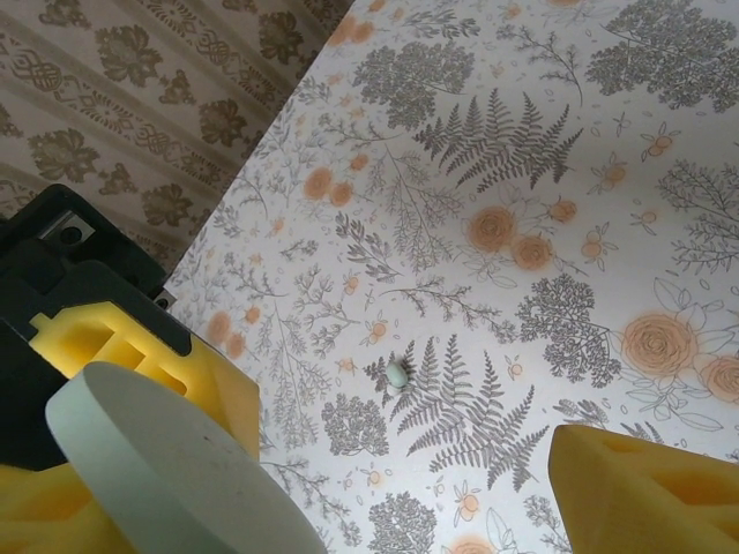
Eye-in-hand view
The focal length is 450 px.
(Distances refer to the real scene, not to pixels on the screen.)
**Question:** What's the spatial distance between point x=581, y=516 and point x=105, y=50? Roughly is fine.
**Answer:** ~24 inches

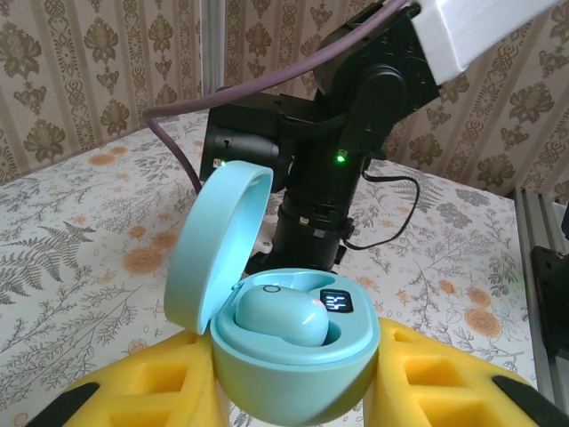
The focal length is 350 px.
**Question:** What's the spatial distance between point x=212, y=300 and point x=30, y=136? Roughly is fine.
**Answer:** ~25 inches

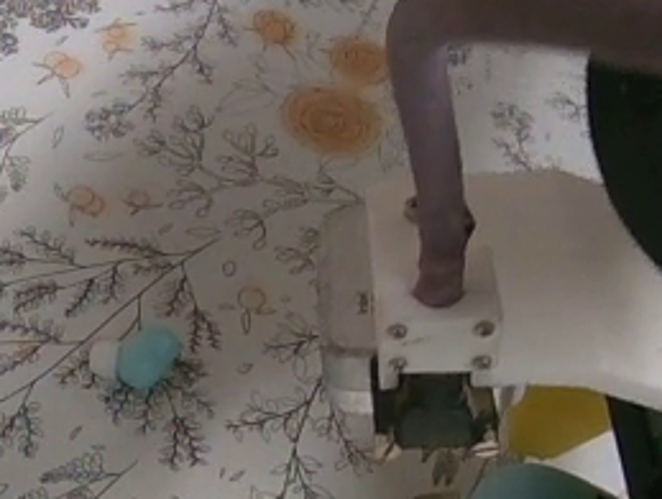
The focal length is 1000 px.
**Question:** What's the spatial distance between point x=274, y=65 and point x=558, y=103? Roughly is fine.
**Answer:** ~5 inches

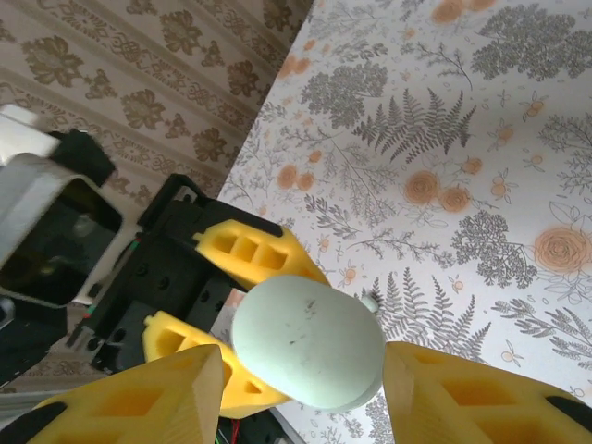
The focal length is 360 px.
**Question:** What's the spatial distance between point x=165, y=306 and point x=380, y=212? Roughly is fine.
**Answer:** ~12 inches

